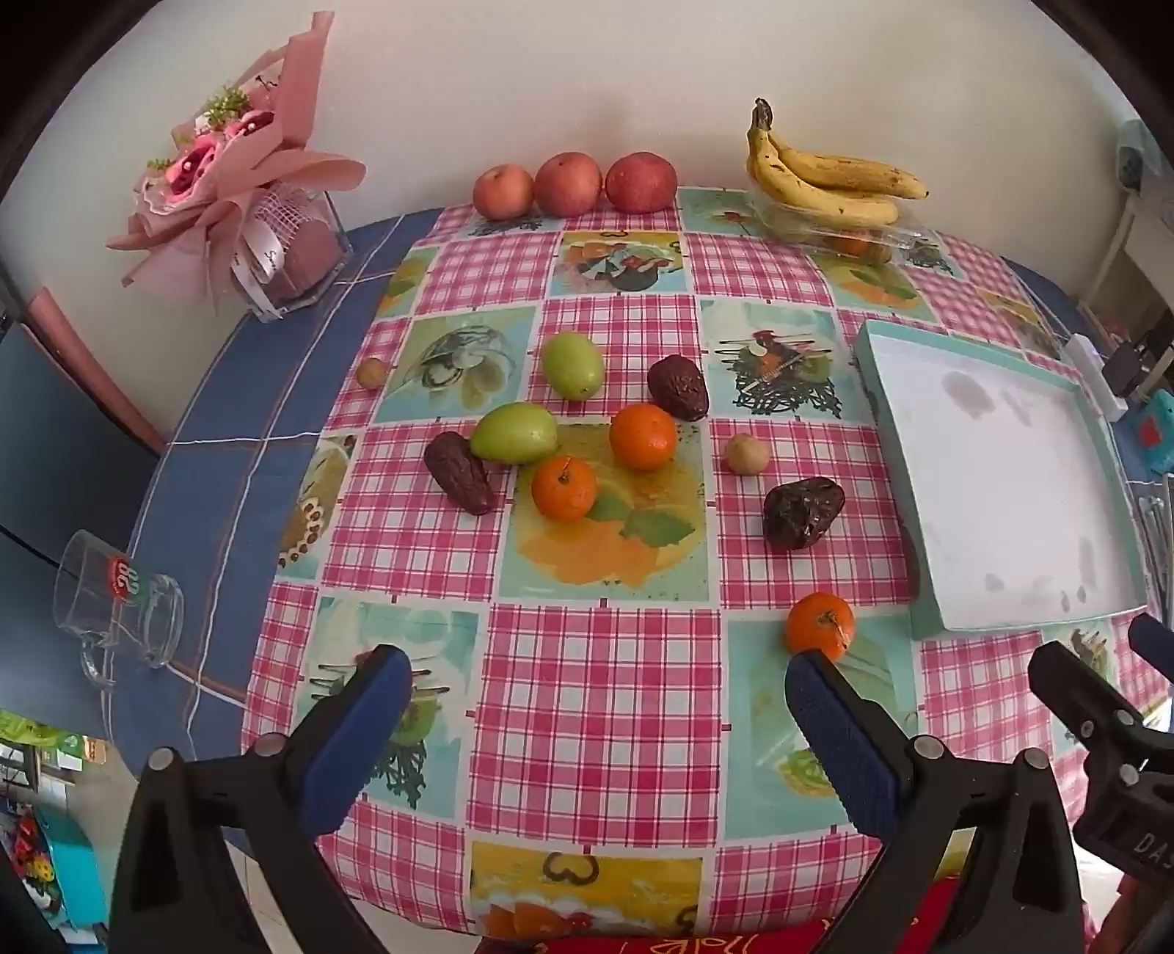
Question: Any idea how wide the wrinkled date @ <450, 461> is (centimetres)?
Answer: 2.8 cm

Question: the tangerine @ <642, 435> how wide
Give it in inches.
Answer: 1.5 in

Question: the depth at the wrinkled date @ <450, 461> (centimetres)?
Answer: 24.7 cm

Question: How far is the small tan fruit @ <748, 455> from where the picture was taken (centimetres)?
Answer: 24.1 cm

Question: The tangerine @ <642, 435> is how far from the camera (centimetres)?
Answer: 24.0 cm

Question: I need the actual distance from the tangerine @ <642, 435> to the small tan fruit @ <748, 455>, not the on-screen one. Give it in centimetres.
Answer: 6.1 cm

